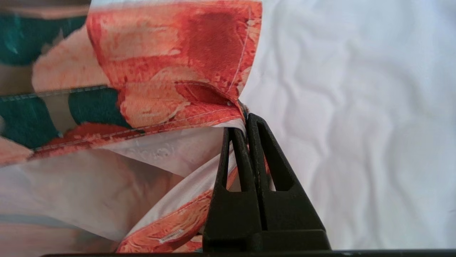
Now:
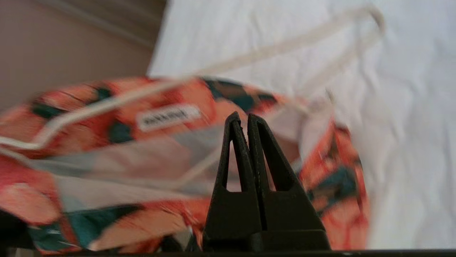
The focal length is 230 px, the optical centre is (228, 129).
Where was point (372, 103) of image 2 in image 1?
[294, 117]
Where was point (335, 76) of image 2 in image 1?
[258, 87]
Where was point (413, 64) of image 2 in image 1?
[331, 73]
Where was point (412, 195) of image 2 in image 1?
[339, 219]
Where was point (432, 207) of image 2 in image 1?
[358, 231]
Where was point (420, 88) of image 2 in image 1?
[339, 99]
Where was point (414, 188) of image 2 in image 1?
[341, 210]
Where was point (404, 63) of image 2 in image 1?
[322, 71]
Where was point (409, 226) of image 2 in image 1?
out of view
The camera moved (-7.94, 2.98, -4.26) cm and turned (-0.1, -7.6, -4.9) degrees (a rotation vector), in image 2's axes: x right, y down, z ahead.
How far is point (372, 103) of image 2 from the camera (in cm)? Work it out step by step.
Same point in image 1: (294, 117)
Lens distortion: small
With the camera's turn undone = (294, 117) rotated by (0.1, 7.6, 4.9) degrees = (329, 123)
Shift in x = 329 − 372 = -43 px
Pixels from centre = 329 − 228 = 101 px
Depth = (focal length × move right − pixels from centre × move ahead) ÷ shift = (230 × (-7.94) − 101 × (-4.26)) ÷ (-43) = (-1826.2 − (-430.26)) ÷ (-43) = -1395.94 ÷ (-43) = 32.5 cm
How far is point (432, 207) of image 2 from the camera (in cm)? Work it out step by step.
Same point in image 1: (358, 231)
Lens distortion: small
With the camera's turn undone = (358, 231) rotated by (0.1, 7.6, 4.9) degrees = (391, 253)
Shift in y = 253 − 207 = 46 px
Pixels from centre = 253 − 129 = 124 px
Depth = (focal length × move down − pixels from centre × move ahead) ÷ shift = (230 × 2.98 − 124 × (-4.26)) ÷ 46 = (685.4 − (-528.24)) ÷ 46 = 1213.64 ÷ 46 = 26.4 cm
